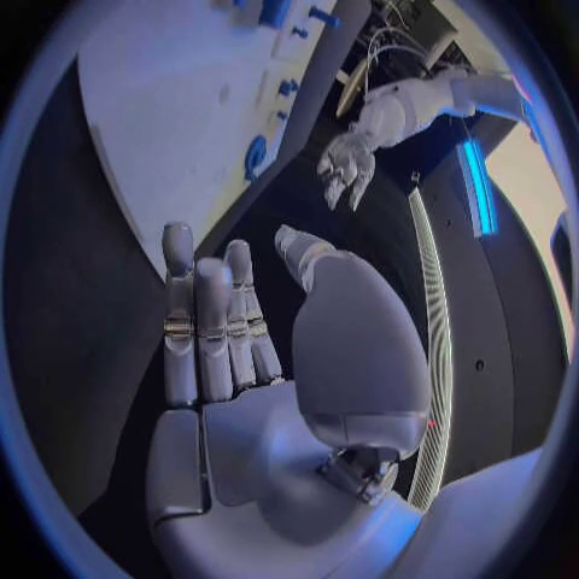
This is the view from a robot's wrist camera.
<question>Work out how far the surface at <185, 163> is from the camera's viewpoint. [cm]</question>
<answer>It's roughly 12.9 cm from the lens.</answer>
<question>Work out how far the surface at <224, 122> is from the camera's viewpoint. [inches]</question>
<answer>The camera is 5.7 in from the surface at <224, 122>.</answer>
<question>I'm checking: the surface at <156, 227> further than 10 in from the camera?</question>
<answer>no</answer>
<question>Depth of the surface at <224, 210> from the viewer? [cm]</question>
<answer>Depth: 29.3 cm.</answer>
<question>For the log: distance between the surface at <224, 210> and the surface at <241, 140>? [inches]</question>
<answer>Looks like 4.7 in.</answer>
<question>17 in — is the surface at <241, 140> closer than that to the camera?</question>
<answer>yes</answer>
